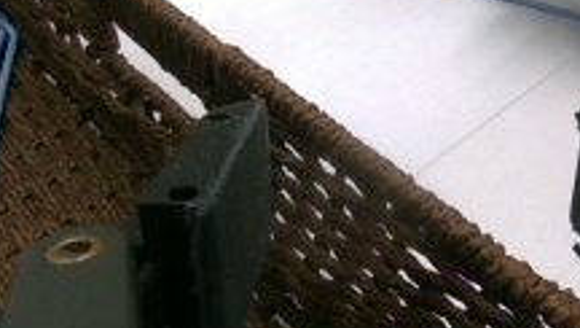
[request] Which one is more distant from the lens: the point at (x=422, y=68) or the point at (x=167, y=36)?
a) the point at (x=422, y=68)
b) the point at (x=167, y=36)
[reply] a)
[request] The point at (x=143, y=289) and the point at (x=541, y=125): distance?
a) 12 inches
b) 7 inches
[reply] a)
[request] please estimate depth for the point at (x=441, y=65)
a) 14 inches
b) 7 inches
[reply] a)
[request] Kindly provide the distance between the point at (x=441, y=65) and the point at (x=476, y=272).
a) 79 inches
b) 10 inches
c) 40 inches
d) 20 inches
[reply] b)
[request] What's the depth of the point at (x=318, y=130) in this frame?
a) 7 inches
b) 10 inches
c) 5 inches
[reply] a)
